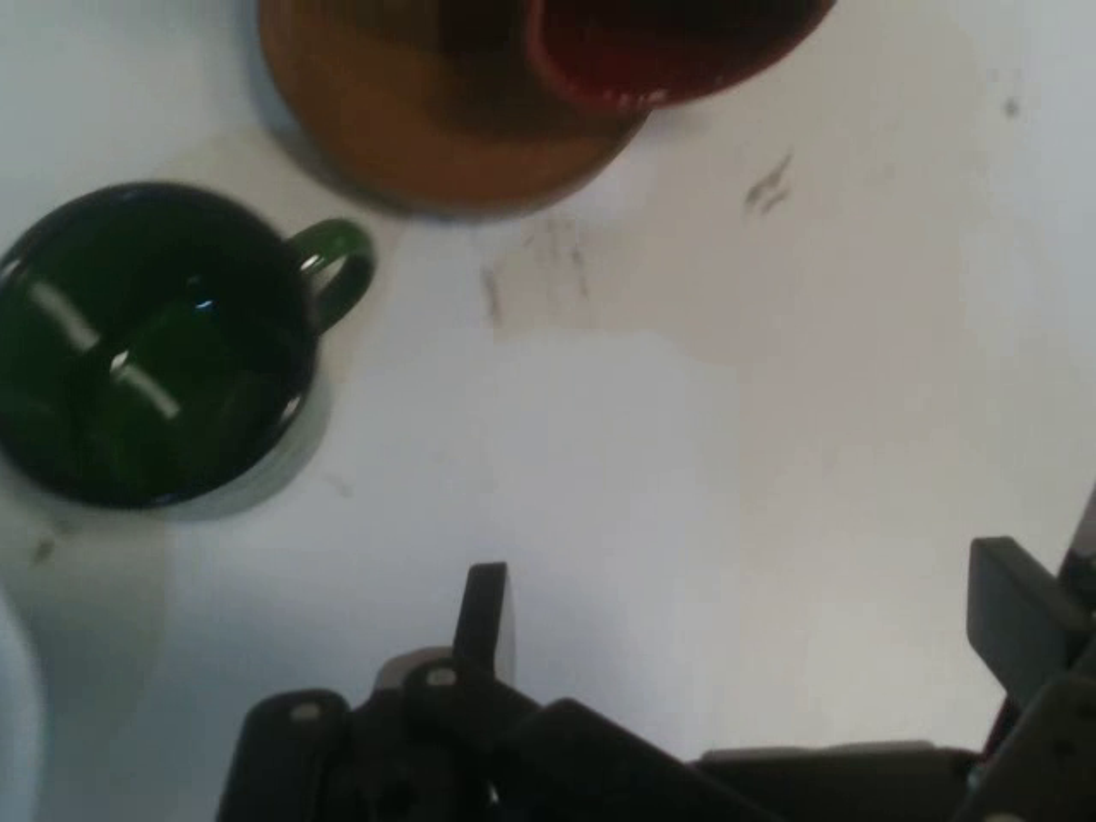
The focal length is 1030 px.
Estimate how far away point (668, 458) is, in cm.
34.7
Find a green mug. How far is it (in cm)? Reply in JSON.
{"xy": [158, 345], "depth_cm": 32.9}
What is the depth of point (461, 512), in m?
0.336
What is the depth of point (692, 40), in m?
0.331
